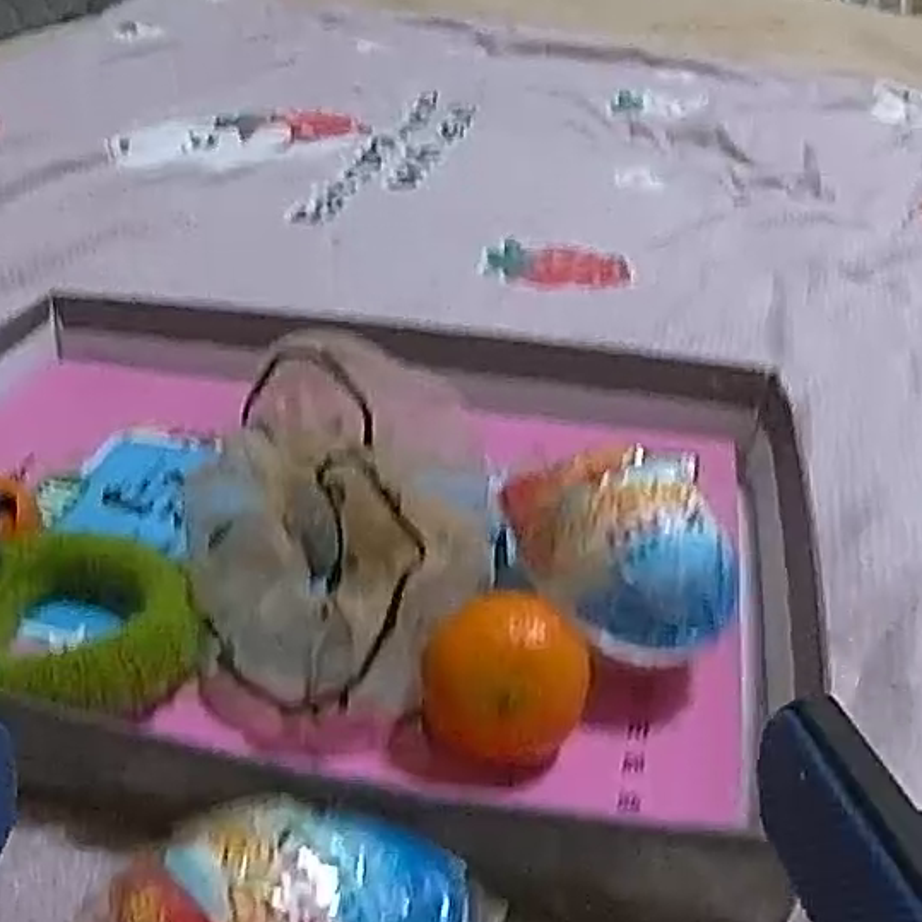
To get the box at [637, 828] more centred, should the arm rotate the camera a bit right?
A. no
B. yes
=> B
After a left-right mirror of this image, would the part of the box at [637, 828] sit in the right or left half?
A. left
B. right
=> A
